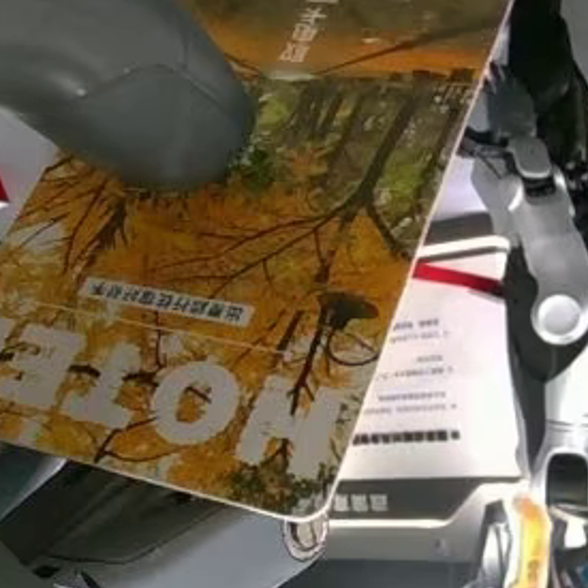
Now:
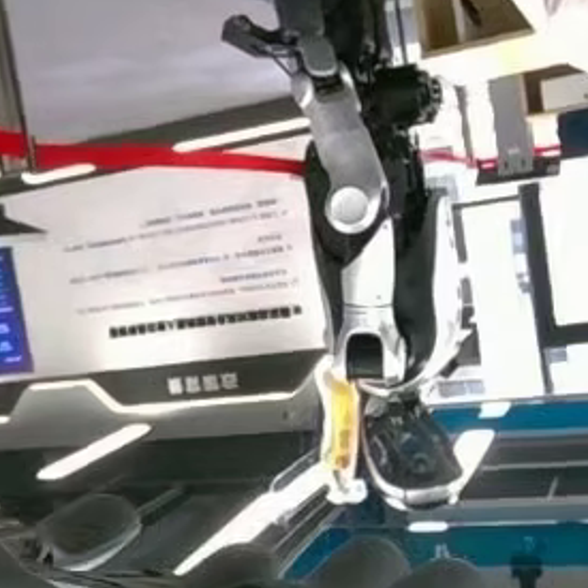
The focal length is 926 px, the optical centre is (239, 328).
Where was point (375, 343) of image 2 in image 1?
[580, 465]
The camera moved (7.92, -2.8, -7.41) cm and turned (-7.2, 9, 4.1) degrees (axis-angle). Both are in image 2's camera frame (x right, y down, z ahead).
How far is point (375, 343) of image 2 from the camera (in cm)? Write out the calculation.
In image 1: (580, 465)
Lens distortion: small
Corrected for the turn = (580, 465) rotated by (7.2, -9, -4.1) degrees = (425, 326)
Parallax in x = 425 - 375 = 50 px
Pixels from centre = 425 - 239 = 186 px
Depth = (focal length · move right - pixels from centre · move ahead) / parallax = (926 · 7.92 - 186 · (-7.41)) / 50 = (7333.92 - (-1378.26)) / 50 = 8712.18 / 50 = 174.2 cm
